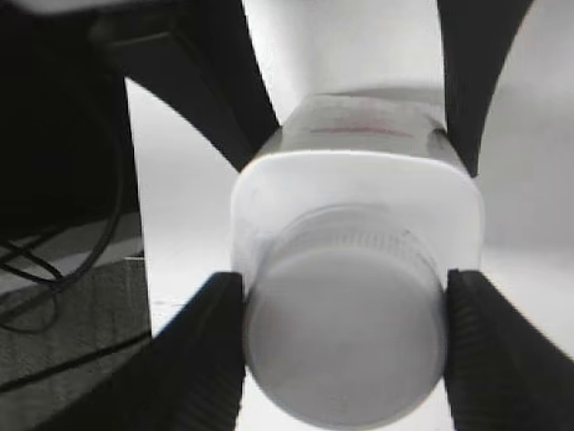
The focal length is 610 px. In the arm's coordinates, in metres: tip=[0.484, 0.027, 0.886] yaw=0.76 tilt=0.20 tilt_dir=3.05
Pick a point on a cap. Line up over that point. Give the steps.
Cap: at (344, 339)
Going straight down, the gripper lands at: (347, 318)
Error right in the image ≈ 0.001 m
Error up in the image ≈ 0.002 m
Image right, in the arm's axes = (cos(yaw), sin(yaw)) = (cos(0.76), sin(0.76)) = (0.725, 0.689)
Image up, in the arm's axes = (-sin(yaw), cos(yaw)) = (-0.689, 0.725)
Move = error right · image right + error up · image up = 0.001 · (0.725, 0.689) + 0.002 · (-0.689, 0.725) = (-0.001, 0.002) m
Target = tip + move = (0.484, 0.027) + (-0.001, 0.002) = (0.483, 0.029) m
Length of the move = √((-0.001)² + 0.002²) = 0.002 m
Lined up to begin with (within 0.02 m)? 0.002 < 0.02, so yes
